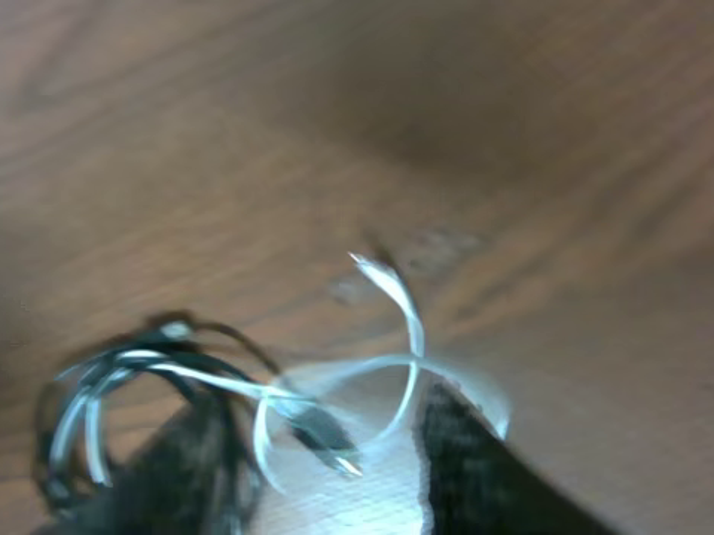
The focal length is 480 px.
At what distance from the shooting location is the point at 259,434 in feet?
0.89

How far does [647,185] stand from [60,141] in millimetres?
346

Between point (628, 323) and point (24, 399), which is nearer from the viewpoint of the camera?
point (628, 323)

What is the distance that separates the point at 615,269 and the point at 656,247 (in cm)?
2.2

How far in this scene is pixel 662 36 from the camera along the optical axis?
10.14 inches

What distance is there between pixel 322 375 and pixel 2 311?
219mm

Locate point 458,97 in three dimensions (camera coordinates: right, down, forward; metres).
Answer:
(0.055, -0.093, 0.269)

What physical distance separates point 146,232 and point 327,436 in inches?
6.42

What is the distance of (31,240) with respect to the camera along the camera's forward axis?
0.976 ft

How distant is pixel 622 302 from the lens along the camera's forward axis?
0.826 ft

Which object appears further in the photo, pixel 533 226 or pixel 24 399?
pixel 24 399

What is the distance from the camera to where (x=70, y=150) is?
298 mm

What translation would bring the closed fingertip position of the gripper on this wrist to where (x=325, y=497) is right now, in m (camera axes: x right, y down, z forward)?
(-0.009, 0.092, 0.169)

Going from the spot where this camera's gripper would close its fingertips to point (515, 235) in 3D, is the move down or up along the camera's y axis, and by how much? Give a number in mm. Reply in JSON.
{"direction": "up", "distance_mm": 51}

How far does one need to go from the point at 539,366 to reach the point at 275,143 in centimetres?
18.8

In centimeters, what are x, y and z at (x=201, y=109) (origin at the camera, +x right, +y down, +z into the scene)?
(-9.6, -9.7, 28.8)

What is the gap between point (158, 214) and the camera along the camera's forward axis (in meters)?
0.29

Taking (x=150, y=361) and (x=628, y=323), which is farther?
(x=150, y=361)

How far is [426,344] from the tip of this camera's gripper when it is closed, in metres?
0.17

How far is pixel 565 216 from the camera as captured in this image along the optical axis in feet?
0.84

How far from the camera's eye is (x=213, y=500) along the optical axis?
0.09 metres

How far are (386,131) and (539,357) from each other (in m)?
0.14

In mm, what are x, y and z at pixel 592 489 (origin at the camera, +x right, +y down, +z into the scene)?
(115, 109, 248)

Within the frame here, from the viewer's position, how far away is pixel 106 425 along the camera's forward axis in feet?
0.93

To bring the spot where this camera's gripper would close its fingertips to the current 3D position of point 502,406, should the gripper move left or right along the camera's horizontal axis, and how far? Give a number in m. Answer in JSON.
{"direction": "right", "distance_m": 0.083}
